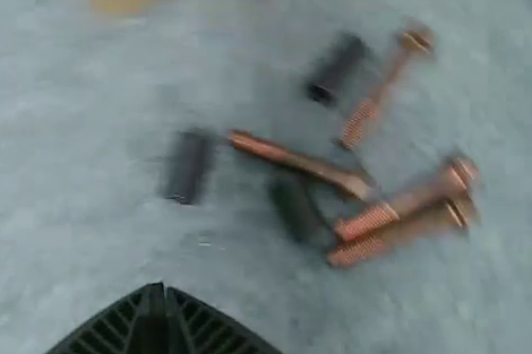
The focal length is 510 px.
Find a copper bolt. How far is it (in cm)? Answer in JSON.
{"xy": [415, 40], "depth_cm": 26.3}
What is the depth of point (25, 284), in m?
0.26
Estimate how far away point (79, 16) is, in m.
0.28
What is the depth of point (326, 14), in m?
0.28
